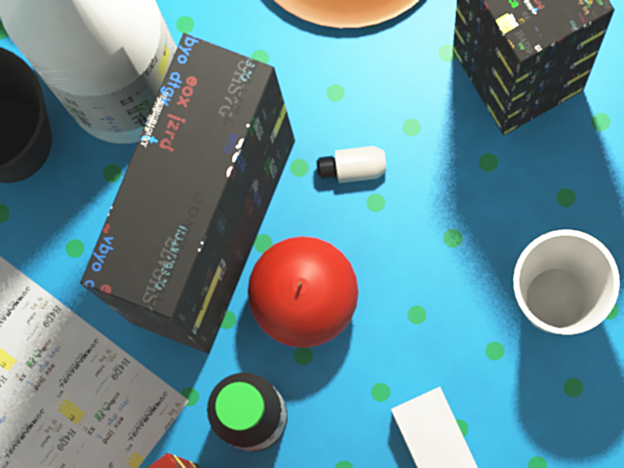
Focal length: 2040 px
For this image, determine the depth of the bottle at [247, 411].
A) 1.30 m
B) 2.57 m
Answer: A
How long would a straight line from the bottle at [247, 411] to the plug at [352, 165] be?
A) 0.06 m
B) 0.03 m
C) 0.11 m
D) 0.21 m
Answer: D
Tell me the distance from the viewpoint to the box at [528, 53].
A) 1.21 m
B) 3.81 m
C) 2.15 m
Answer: A
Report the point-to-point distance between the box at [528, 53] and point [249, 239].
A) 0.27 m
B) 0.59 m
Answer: A
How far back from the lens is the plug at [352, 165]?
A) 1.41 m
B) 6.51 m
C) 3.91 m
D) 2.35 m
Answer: A
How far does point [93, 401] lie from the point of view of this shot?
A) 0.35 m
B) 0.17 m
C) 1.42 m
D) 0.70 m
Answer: C
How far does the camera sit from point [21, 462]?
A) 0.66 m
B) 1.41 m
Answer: B
